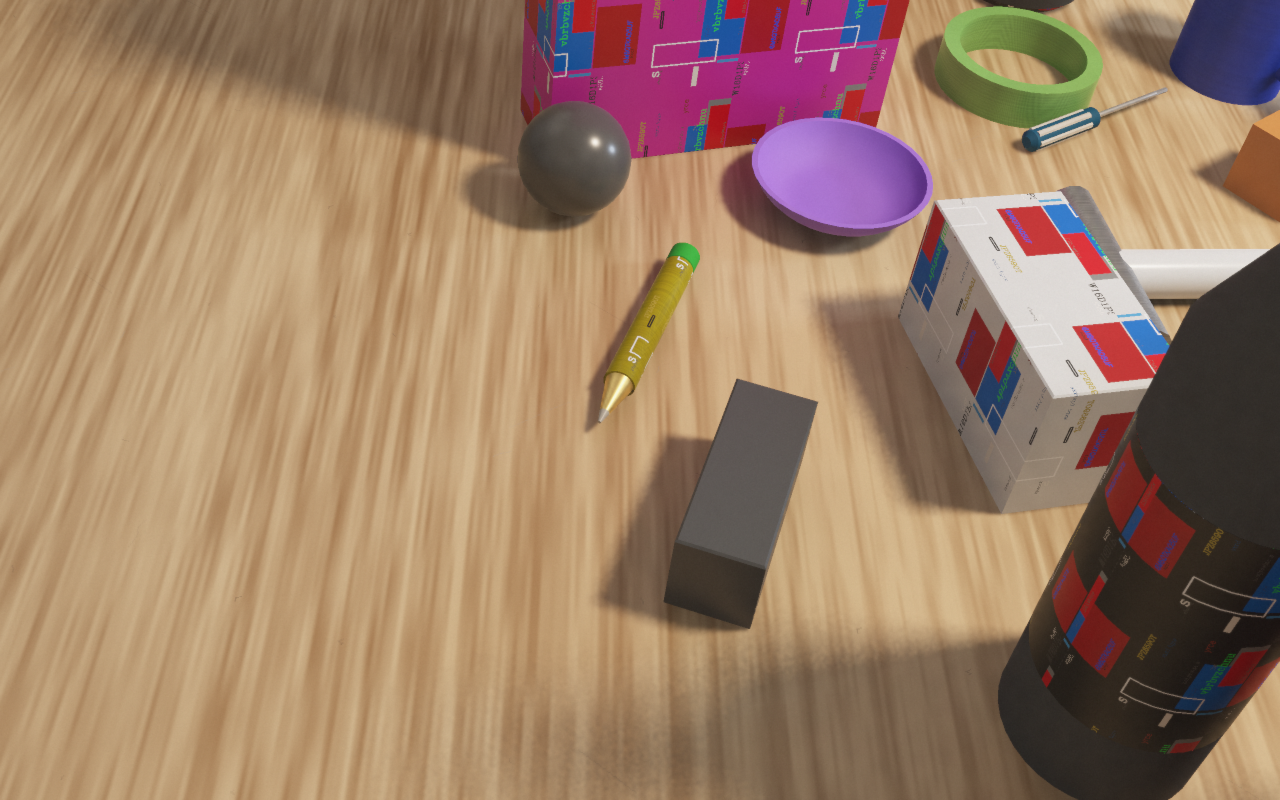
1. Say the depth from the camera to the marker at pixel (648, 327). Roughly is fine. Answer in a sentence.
I'd say 0.63 m.
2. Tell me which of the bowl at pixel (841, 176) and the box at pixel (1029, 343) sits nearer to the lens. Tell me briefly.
the box
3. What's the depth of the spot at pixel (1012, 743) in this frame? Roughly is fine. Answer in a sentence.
It's 0.51 m away.
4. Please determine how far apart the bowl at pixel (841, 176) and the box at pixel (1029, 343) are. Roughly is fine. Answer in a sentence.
It comes to 0.21 m.
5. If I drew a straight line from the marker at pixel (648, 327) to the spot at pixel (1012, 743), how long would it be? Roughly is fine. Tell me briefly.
Estimated: 0.24 m.
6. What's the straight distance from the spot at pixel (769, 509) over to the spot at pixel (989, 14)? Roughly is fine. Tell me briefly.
Straight line: 0.45 m.
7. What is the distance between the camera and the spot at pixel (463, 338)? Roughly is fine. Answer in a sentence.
The depth is 0.64 m.
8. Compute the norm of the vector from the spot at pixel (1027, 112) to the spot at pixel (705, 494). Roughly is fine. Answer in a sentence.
It comes to 0.39 m.
